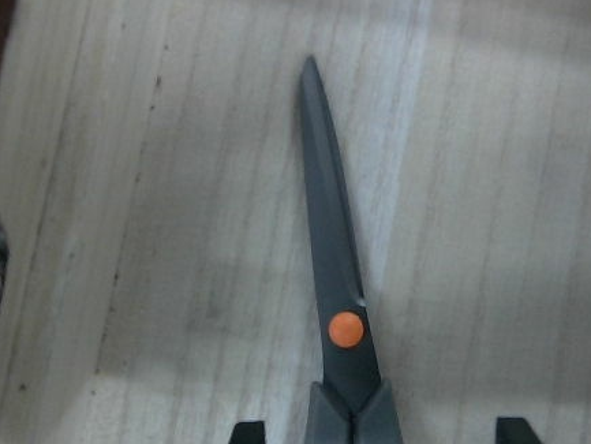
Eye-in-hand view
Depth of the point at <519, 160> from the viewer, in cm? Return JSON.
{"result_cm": 19.9}
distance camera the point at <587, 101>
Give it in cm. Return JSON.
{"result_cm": 20.0}
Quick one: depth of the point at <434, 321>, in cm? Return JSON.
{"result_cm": 19.7}
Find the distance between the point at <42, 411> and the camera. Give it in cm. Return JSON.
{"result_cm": 17.4}
